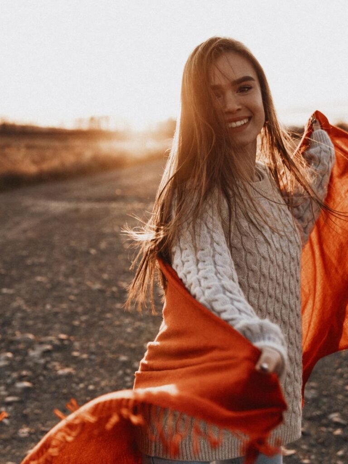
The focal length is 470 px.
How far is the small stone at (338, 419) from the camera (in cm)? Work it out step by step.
Opposite edges: (329, 414), (346, 424)
Physical span ≈ 16.3 cm
Apparent span = √((346 − 329)² + (424 − 414)²) = 20 px
Distance from the camera = focal length × physical span / apparent span = 470 × 16.3 / 20 = 383.1 cm
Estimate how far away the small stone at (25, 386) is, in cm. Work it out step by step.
Opposite edges: (15, 386), (32, 383)
Physical span ≈ 15.1 cm
Apparent span = √((32 − 15)² + (386 − 383)²) = 17 px
Distance from the camera = focal length × physical span / apparent span = 470 × 15.1 / 17 = 417.5 cm
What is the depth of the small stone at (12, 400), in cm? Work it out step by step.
Opposite edges: (4, 400), (20, 398)
Physical span ≈ 13.5 cm
Apparent span = √((20 − 4)² + (400 − 398)²) = 16 px
Distance from the camera = focal length × physical span / apparent span = 470 × 13.5 / 16 = 396.6 cm
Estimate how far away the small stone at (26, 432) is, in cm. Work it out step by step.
Opposite edges: (17, 432), (32, 432)
Physical span ≈ 11.4 cm
Apparent span = 32 − 17 = 15 px
Distance from the camera = focal length × physical span / apparent span = 470 × 11.4 / 15 = 357.2 cm
